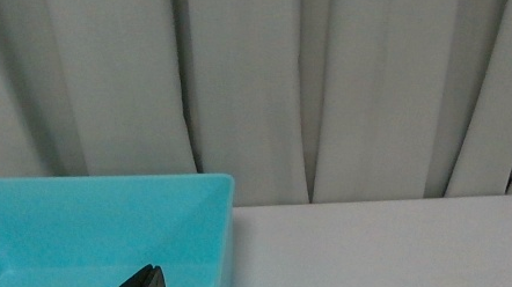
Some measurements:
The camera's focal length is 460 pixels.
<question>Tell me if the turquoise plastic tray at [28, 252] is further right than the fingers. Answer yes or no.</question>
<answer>No</answer>
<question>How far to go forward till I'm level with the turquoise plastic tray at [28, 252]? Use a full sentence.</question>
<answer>The turquoise plastic tray at [28, 252] lies ahead of the gripper tips, along the gripper axis, by 0.268 m.</answer>
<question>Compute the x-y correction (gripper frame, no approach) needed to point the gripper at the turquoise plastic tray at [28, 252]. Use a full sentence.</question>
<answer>Aligning the claw with the turquoise plastic tray at [28, 252] in the gripper frame takes 0.271 m left and 0.222 m down.</answer>
